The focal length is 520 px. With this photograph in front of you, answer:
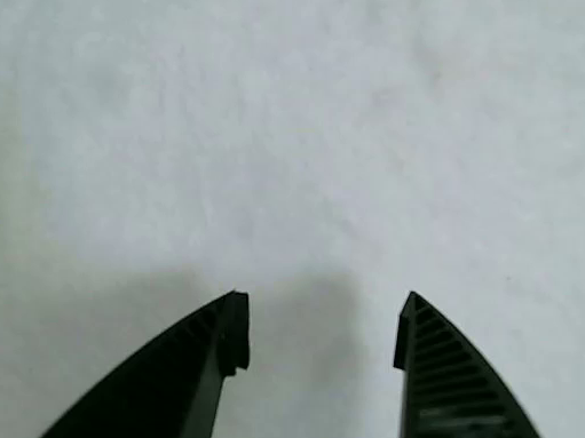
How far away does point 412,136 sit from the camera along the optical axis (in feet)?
0.488

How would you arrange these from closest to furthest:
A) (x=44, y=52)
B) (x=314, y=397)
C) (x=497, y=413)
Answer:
(x=497, y=413), (x=314, y=397), (x=44, y=52)

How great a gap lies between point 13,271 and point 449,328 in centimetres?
11.8

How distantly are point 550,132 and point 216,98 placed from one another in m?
0.094

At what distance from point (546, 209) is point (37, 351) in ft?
0.475

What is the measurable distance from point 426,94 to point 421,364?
0.082 meters

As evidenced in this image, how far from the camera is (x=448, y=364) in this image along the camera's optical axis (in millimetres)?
102

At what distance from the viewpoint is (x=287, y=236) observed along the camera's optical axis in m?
0.144

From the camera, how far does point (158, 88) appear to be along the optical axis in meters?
0.153

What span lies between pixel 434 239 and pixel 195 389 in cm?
7.9

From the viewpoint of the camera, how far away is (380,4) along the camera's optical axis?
0.157 metres

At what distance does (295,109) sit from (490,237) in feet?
0.213

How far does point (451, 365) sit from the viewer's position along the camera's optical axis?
0.102 m

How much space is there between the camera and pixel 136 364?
0.333ft

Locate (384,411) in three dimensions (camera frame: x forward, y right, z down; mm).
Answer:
(135, 24, 50)

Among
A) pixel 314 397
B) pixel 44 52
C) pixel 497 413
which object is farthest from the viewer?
pixel 44 52

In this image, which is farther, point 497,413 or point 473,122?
point 473,122

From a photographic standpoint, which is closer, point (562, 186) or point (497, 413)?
point (497, 413)

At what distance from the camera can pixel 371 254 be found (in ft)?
0.468

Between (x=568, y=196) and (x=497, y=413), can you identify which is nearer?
(x=497, y=413)

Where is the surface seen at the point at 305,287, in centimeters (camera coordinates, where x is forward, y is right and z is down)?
(14.1, 0.3, 1.9)

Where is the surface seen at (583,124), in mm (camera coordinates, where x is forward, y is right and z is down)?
(148, 81, -26)

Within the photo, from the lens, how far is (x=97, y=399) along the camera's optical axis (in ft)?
0.297
